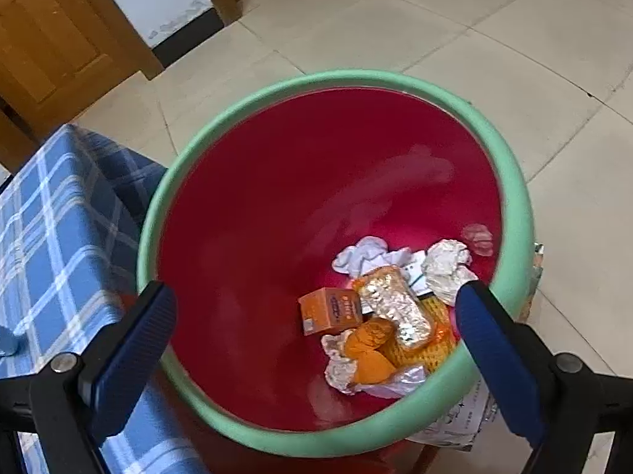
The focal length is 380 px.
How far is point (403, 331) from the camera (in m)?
0.34
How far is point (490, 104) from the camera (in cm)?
87.2
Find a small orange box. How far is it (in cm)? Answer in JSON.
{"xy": [328, 310], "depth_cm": 36.7}
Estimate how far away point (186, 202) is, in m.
0.28
